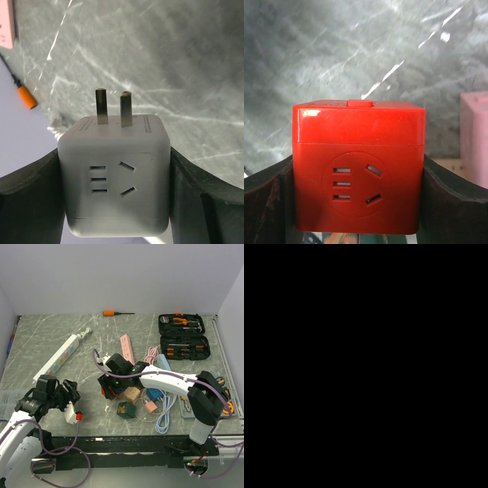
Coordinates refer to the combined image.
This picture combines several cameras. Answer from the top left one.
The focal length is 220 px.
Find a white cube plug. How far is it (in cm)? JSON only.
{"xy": [113, 152], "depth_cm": 10.3}
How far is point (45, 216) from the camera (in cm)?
9.6
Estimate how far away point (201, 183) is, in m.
0.085
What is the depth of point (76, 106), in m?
0.415
